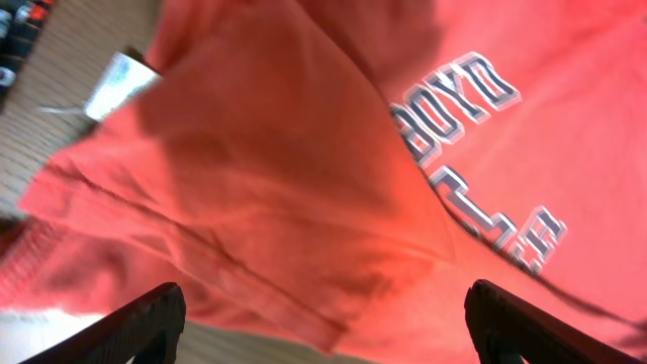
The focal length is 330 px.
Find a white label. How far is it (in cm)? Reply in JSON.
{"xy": [116, 85], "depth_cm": 14.8}
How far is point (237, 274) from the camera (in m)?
0.195
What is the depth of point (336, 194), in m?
0.206
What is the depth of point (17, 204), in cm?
14.7
